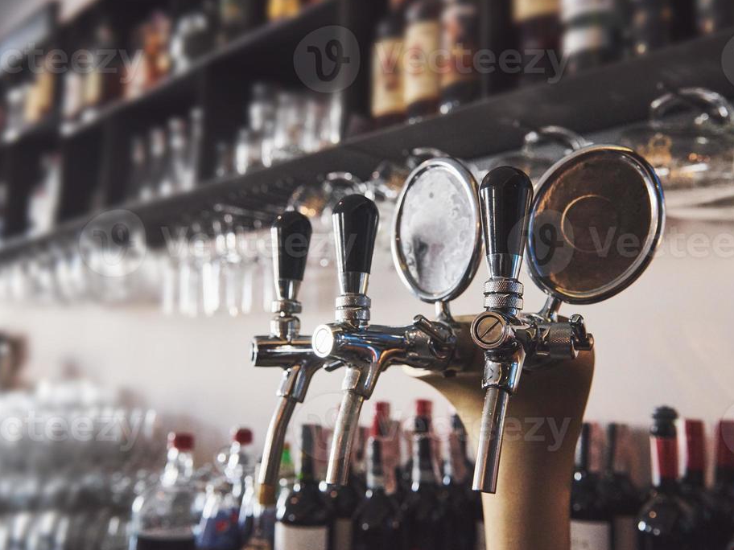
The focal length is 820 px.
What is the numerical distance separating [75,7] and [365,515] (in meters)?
2.70

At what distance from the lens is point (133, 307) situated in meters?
2.47

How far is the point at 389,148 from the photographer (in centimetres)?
141

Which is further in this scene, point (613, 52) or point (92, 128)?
point (92, 128)

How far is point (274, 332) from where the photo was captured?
33.1 inches

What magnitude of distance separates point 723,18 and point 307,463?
2.94 feet

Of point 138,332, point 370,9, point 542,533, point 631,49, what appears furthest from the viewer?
point 138,332

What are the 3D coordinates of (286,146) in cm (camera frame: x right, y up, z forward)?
(-16, 25, 162)

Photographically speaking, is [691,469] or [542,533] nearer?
[542,533]

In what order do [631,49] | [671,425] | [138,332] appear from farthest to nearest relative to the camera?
[138,332] > [631,49] > [671,425]

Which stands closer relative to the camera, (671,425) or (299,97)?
(671,425)

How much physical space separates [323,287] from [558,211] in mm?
924

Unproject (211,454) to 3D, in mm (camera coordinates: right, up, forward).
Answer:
(-379, -438, 2015)

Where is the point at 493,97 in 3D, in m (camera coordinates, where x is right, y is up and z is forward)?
(0.19, 0.26, 1.20)

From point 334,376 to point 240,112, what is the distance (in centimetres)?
72

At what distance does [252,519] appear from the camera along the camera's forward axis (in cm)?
147

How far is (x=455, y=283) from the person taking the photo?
76 cm

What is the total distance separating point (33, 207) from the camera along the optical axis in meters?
2.75

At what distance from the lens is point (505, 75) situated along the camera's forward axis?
134cm

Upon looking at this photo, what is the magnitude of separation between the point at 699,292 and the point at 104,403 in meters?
1.70

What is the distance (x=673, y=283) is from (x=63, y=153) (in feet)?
6.58

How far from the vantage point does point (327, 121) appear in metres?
1.73

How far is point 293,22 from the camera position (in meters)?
1.73
